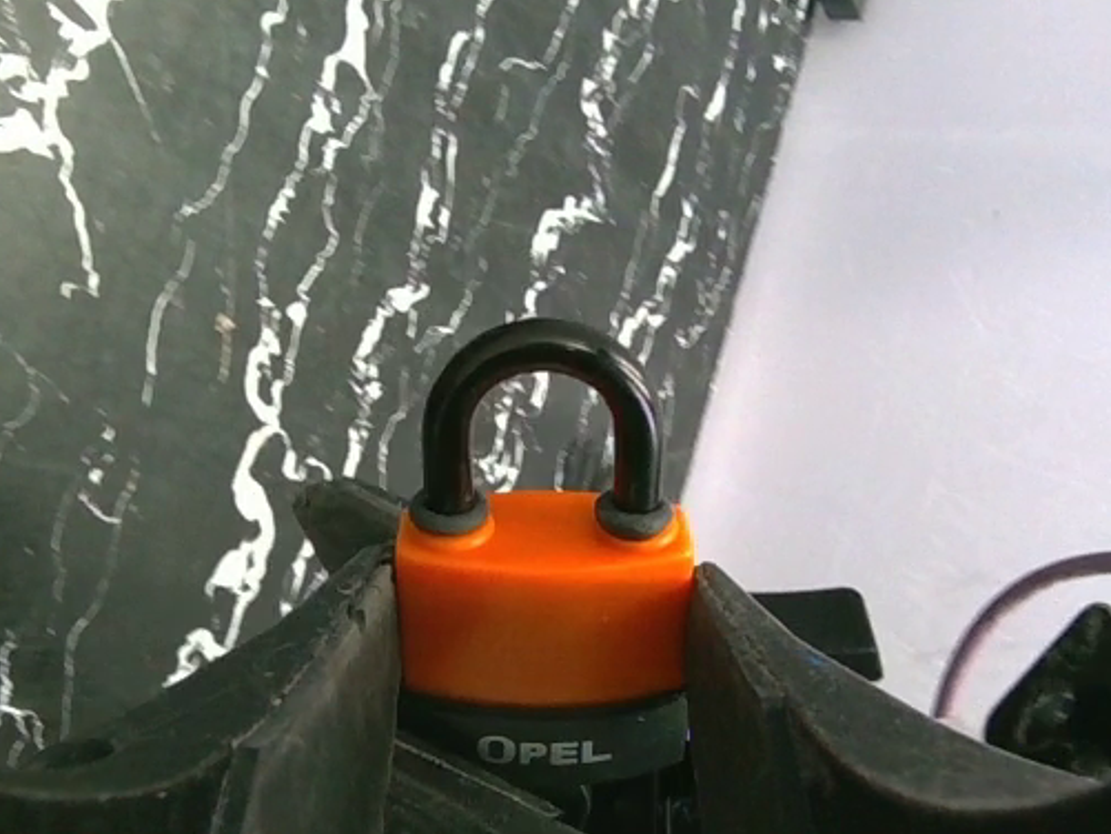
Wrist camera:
How wide do my fingers need to spread to hold the orange padlock, in centimeters? No need to be exact.
approx. 4 centimetres
Estimate depth: the black shackle. Report lengths in centimeters. No need to be exact.
approx. 12 centimetres
Work out how far the orange padlock is from the camera's viewpoint. Report lengths in centimeters. No need to be exact.
approx. 13 centimetres
Check the length of the orange padlock. Report lengths in centimeters. No need to be exact.
approx. 7 centimetres
